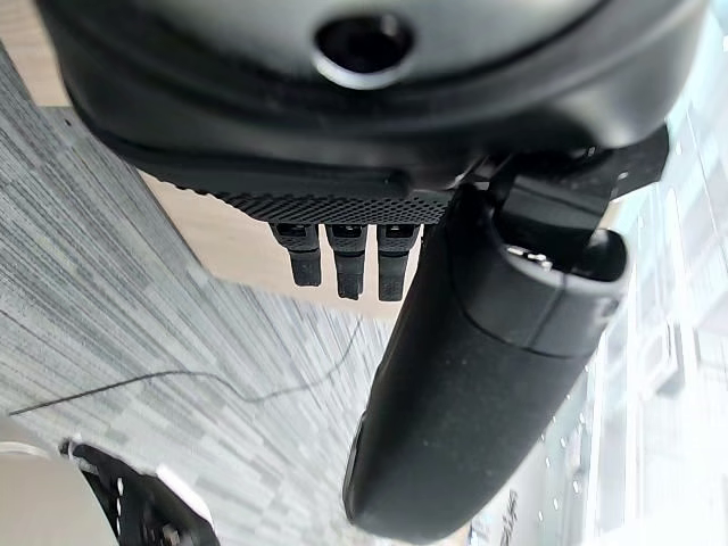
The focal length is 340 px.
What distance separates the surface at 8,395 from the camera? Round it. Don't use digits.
fifty-eight centimetres
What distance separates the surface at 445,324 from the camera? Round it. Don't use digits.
six centimetres
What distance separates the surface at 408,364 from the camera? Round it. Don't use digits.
seven centimetres
